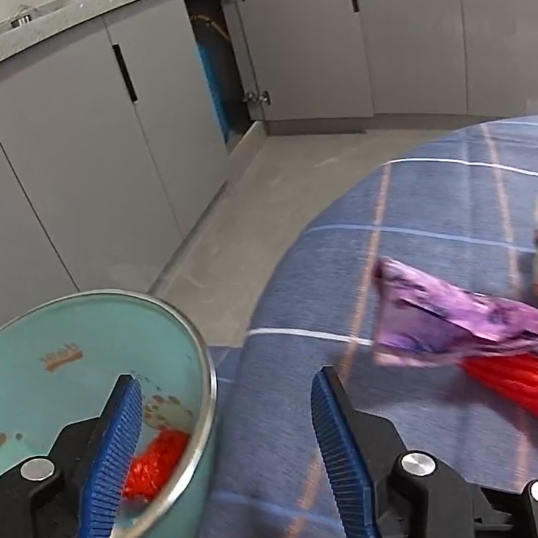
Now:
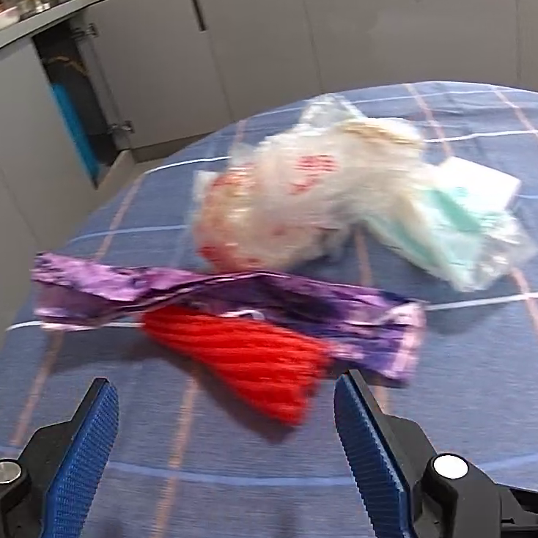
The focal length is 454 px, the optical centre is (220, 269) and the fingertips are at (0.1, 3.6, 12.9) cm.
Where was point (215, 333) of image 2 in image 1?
out of view
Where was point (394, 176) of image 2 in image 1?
out of view
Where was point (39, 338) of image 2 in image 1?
[319, 357]
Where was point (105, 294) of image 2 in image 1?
[470, 327]
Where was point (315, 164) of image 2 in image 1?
out of view
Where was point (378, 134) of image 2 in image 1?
out of view
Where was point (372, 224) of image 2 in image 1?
out of view
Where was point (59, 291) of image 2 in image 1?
[413, 315]
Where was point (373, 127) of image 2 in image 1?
out of view
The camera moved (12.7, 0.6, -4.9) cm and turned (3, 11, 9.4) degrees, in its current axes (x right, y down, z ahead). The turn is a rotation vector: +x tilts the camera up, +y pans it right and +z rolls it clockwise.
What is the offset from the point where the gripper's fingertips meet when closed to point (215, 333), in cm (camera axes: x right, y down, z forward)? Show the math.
Same point in image 1: out of view, so can't triangulate
Depth by eye ≈ 21.1 cm
Right of the camera = (x - centre x) * depth / focal length = (215 - 220) * 21.1 / 454 = -0.2 cm
Down from the camera = (y - centre y) * depth / focal length = (333 - 269) * 21.1 / 454 = 3.0 cm
Offset = (right, down, depth) - fingertips = (-0.2, 3.0, 21.1) - (0.1, 3.6, 12.9) = (-0.3, -0.6, 8.2) cm
If I closed now, would that point be between the fingertips? no
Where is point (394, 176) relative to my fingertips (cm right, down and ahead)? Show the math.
Same point in image 1: out of view, so can't triangulate
Depth by eye ≈ 21.4 cm
Right of the camera ≈ 8.8 cm
Down from the camera ≈ -4.7 cm
Offset = (right, down, depth) - fingertips = (8.8, -4.7, 21.4) - (0.1, 3.6, 12.9) = (8.7, -8.3, 8.5) cm
If I closed now, would that point be between the fingertips? no
